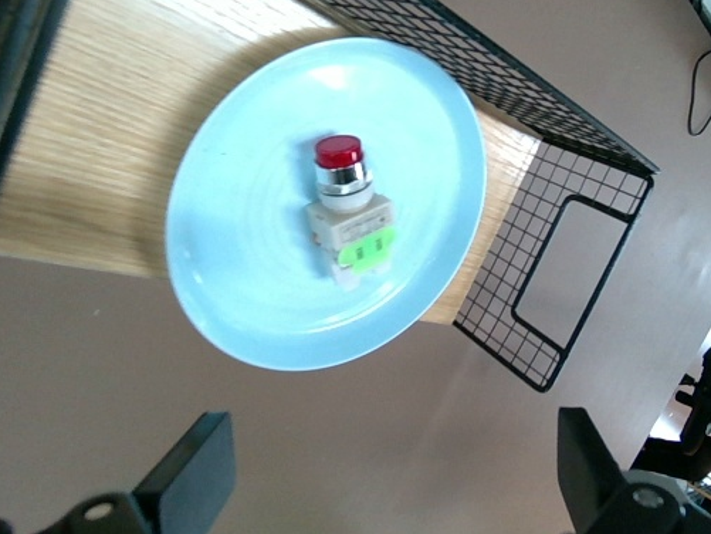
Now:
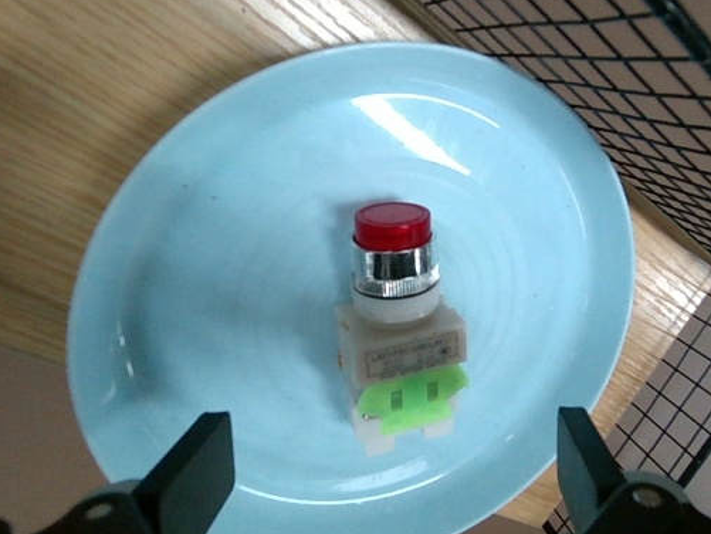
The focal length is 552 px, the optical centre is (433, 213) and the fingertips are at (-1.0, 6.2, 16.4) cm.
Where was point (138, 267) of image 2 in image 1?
[187, 206]
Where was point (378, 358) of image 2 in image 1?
[346, 230]
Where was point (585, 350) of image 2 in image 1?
[462, 206]
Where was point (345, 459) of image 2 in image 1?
[328, 300]
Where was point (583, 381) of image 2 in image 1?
[464, 226]
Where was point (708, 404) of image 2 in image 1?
[540, 224]
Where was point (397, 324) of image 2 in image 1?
[353, 209]
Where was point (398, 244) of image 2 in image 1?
[345, 163]
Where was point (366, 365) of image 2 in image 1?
[340, 236]
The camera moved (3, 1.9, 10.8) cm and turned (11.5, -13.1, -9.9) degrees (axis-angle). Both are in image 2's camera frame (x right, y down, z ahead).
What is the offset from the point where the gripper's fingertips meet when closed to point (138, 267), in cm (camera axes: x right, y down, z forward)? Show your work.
Match in image 1: (187, 206)
Lens distortion: small
With the camera's turn undone = (187, 206) rotated by (-11.5, 13.1, 9.9) degrees = (320, 285)
Disparity in x = 320 - 138 = 182 px
Pixels from centre = 320 - 433 = -113 px
Depth = (focal length * move right - pixels from centre * move ahead) / disparity = (552 * 3 - (-113) * 10.8) / 182 = (1656 - (-1220.4)) / 182 = 2876.4 / 182 = 15.8 cm
Right of the camera = (x - centre x) * depth / focal length = (138 - 433) * 15.8 / 552 = -8.4 cm
Down from the camera = (y - centre y) * depth / focal length = (267 - 213) * 15.8 / 552 = 1.5 cm
From the fingertips = (right, down, depth) - fingertips = (-8.4, 1.5, 15.8) - (-1.0, 6.2, 16.4) = (-7.4, -4.7, -0.6) cm
Between the fingers? no
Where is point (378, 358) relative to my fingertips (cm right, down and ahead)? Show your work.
Match in image 1: (346, 230)
Lens distortion: small
With the camera's turn undone = (346, 230) rotated by (-11.5, 13.1, 9.9) degrees = (461, 338)
Disparity in x = 461 - 378 = 83 px
Pixels from centre = 461 - 433 = 28 px
Depth = (focal length * move right - pixels from centre * move ahead) / disparity = (552 * 3 - 28 * 10.8) / 83 = (1656 - 302.4) / 83 = 1353.6 / 83 = 16.3 cm
Right of the camera = (x - centre x) * depth / focal length = (378 - 433) * 16.3 / 552 = -1.6 cm
Down from the camera = (y - centre y) * depth / focal length = (358 - 213) * 16.3 / 552 = 4.3 cm
From the fingertips = (right, down, depth) - fingertips = (-1.6, 4.3, 16.3) - (-1.0, 6.2, 16.4) = (-0.6, -1.9, -0.1) cm
Between the fingers? no
